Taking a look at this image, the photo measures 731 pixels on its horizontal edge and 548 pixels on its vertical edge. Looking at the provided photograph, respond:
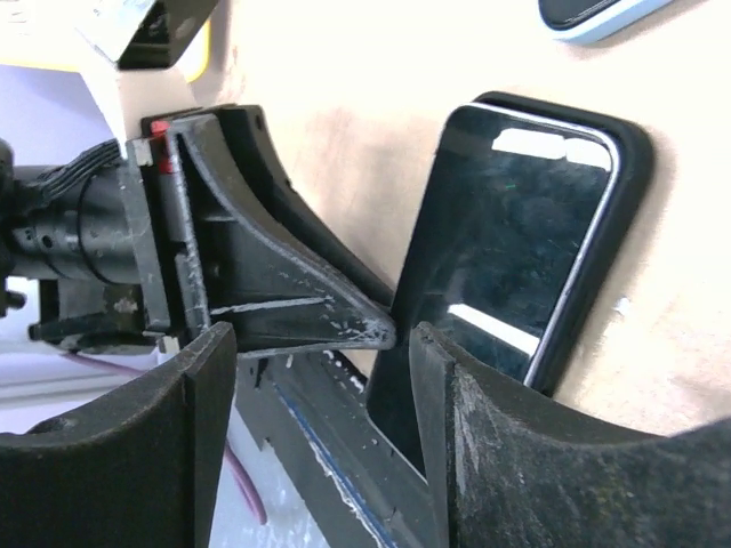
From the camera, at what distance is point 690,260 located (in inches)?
5.61

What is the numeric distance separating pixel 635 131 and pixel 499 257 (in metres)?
0.055

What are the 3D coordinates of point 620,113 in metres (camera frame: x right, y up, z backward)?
(0.078, 0.049, -0.158)

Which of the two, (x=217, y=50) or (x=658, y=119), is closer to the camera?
(x=658, y=119)

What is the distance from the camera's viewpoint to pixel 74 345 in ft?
1.137

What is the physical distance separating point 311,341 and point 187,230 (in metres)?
0.068

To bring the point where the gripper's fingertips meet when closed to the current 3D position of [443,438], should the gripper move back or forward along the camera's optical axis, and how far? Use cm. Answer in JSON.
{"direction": "back", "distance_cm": 4.2}

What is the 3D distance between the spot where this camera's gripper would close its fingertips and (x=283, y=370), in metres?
0.220

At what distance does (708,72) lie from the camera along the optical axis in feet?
0.453

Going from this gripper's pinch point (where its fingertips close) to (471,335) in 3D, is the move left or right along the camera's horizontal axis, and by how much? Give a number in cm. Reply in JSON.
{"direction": "right", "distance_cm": 5.2}

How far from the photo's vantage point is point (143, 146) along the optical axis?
0.176 m

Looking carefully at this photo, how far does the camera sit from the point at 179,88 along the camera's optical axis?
0.200m

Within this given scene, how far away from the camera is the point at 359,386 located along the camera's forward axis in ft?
0.913

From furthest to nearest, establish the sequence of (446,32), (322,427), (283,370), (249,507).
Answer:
1. (249,507)
2. (283,370)
3. (322,427)
4. (446,32)

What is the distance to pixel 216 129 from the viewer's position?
0.616 feet

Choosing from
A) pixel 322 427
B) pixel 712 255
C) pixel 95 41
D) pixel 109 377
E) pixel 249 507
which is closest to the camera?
pixel 712 255

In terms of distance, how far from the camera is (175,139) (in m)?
0.172

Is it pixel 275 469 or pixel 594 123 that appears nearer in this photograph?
pixel 594 123

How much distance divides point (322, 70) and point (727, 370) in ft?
0.856

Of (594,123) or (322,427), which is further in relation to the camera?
(322,427)

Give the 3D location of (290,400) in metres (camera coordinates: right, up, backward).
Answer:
(-0.054, -0.090, -0.348)

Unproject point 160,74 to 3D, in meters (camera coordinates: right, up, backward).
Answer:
(-0.081, 0.079, -0.191)

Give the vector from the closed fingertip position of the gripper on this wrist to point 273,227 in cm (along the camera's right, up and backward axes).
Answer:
(-2.4, 3.6, -4.6)

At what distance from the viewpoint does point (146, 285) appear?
0.194 meters

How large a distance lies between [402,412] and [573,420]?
15.7 centimetres

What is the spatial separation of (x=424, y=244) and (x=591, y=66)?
0.084 meters
